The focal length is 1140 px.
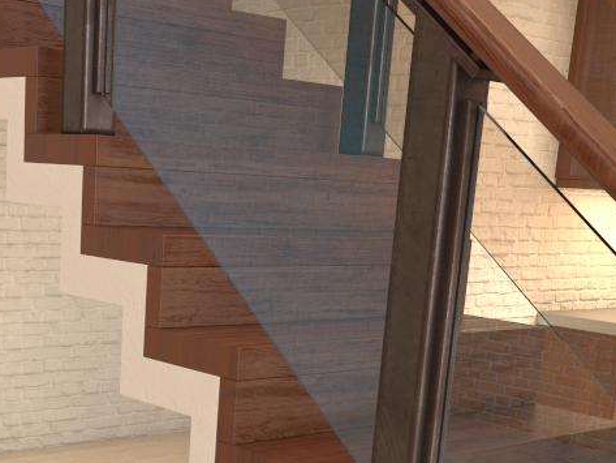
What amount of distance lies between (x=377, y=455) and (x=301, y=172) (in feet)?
1.74

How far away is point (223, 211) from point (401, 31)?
51 cm

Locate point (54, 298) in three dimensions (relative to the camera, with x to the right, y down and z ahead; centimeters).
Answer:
(-145, 37, 648)

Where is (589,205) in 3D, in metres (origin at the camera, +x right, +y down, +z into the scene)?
(0.63, -0.05, 2.72)

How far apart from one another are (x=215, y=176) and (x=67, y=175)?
0.46 m

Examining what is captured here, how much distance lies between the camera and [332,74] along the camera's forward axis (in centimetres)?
206

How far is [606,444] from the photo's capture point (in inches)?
64.8

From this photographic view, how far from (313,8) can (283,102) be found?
165 mm

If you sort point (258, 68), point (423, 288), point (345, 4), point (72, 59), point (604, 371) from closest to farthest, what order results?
point (604, 371) < point (423, 288) < point (345, 4) < point (258, 68) < point (72, 59)

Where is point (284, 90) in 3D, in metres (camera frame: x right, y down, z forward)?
(-0.05, -0.24, 2.14)

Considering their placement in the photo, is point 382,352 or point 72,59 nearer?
point 382,352

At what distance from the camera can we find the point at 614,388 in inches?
64.7

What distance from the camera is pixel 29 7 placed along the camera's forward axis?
9.55 ft

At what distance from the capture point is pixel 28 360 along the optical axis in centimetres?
638

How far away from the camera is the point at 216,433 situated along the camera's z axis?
2182 millimetres

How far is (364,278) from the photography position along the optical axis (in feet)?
6.52

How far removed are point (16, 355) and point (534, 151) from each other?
166 inches

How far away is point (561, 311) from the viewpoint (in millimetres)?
1710

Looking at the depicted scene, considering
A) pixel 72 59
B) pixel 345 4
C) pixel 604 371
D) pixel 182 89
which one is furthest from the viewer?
pixel 72 59

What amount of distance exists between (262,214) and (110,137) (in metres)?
0.50

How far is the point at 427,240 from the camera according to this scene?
184 cm

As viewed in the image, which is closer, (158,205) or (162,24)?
(162,24)
